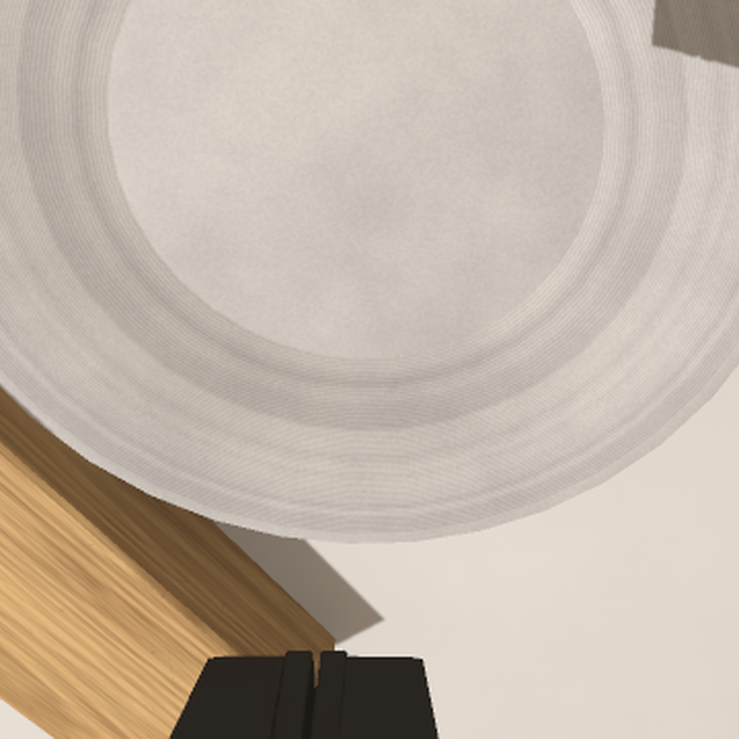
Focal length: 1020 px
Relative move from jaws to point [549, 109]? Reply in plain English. The fingertips need to go 3.3 centimetres right, 1.4 centimetres up and 13.2 centimetres forward.
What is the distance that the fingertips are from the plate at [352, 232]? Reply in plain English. About 13.3 centimetres straight-line.
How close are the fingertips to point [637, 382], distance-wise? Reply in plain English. approx 13.6 centimetres
